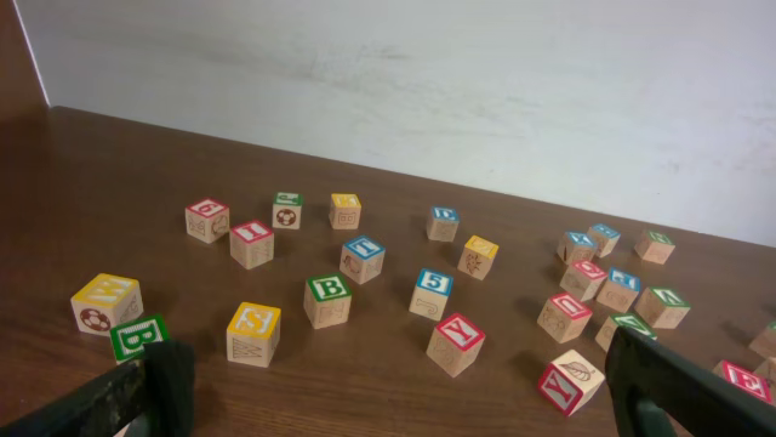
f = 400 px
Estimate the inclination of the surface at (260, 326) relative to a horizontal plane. Roughly 1°.
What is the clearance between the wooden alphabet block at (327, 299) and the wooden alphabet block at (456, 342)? Roughly 7 cm.
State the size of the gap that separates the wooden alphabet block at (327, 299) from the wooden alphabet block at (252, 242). Roughly 7 cm.
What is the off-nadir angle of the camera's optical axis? Roughly 60°.
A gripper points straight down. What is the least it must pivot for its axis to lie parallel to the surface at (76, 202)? Roughly 90°.
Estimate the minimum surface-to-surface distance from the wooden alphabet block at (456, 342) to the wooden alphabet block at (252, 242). Roughly 17 cm.
